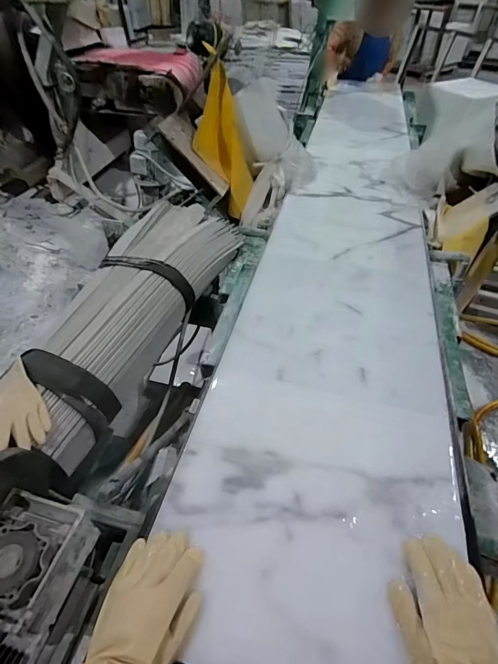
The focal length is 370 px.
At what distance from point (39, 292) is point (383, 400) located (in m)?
1.969

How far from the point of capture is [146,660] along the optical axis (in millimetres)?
414

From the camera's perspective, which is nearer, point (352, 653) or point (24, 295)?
point (352, 653)

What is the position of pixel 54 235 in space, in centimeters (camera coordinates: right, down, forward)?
(-125.2, -62.3, 239.7)

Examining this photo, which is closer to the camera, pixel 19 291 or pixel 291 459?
pixel 291 459

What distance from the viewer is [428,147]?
130.4cm

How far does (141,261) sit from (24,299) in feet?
4.368

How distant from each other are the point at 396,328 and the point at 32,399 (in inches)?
32.20

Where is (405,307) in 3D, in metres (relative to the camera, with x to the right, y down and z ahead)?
(0.384, -0.060, 0.927)

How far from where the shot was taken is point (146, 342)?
952 mm

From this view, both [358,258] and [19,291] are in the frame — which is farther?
[19,291]

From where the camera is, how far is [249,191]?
1370 mm

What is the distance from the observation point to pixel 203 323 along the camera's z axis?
1209 millimetres

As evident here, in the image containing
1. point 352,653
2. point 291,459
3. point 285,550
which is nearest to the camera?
point 352,653

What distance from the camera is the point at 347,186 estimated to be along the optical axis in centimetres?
140.2

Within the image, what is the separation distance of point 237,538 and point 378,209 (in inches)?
44.46

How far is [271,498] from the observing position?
1.928 feet

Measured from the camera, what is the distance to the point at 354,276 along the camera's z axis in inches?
39.55

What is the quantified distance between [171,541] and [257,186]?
46.38 inches

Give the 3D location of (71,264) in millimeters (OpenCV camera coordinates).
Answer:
(-1040, -393, 2186)

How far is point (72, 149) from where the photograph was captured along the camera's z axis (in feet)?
7.745

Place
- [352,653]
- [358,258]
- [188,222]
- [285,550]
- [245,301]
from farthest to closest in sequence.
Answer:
[188,222], [358,258], [245,301], [285,550], [352,653]

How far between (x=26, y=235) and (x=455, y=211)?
92.32 inches
